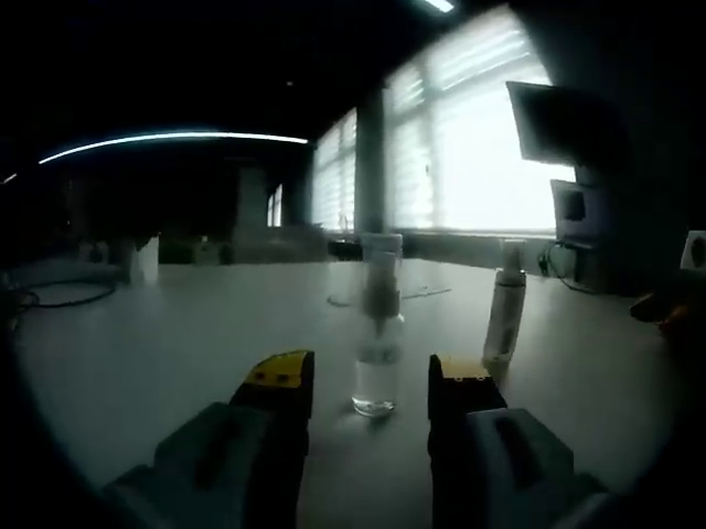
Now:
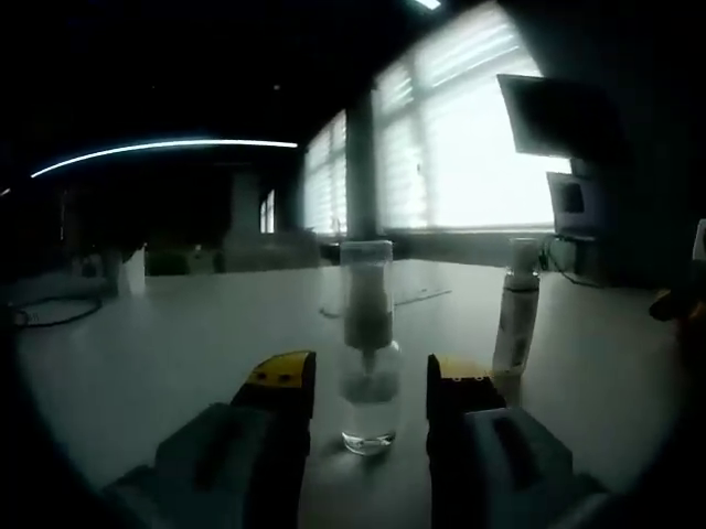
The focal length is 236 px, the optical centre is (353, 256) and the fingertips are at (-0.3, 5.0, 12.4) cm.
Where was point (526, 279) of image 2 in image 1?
[515, 275]
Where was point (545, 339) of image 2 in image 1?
[542, 341]
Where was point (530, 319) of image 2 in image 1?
[517, 310]
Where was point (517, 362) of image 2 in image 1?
[506, 349]
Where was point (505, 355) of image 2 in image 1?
[495, 343]
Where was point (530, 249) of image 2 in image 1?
[520, 248]
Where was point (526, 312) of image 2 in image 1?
[514, 305]
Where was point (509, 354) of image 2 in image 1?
[498, 342]
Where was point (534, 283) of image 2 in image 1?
[521, 279]
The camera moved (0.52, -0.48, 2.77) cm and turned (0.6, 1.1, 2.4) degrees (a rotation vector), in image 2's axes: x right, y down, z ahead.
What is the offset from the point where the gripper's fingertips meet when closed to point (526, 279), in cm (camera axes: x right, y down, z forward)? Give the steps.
Same point in image 1: (515, 275)
Lens distortion: too large to triangulate
Estimated depth ≈ 14.5 cm
Right of the camera ≈ 13.3 cm
Down from the camera ≈ 1.8 cm
From the fingertips = (right, down, depth) - fingertips = (13.3, 1.8, 14.5) - (-0.3, 5.0, 12.4) = (13.6, -3.2, 2.1) cm
Is that point where the fingertips would close? no
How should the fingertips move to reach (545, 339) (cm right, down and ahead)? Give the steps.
Same point in image 1: (542, 341)
Lens distortion: too large to triangulate
Estimated depth ≈ 19.6 cm
Right of the camera ≈ 22.8 cm
Down from the camera ≈ 9.9 cm
From the fingertips = (right, down, depth) - fingertips = (22.8, 9.9, 19.6) - (-0.3, 5.0, 12.4) = (23.1, 4.9, 7.2) cm
Is that point where the fingertips would close? no
